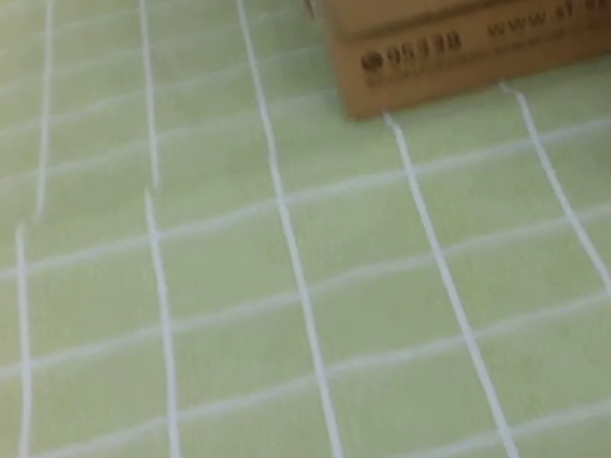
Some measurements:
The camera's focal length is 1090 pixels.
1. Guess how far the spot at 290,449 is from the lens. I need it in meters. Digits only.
0.328
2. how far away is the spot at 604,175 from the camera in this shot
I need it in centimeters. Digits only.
39.2
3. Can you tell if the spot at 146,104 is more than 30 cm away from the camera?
yes
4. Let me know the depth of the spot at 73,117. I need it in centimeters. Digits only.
50.2
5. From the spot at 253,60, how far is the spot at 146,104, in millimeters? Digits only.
53
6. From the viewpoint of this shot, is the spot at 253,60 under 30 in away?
yes
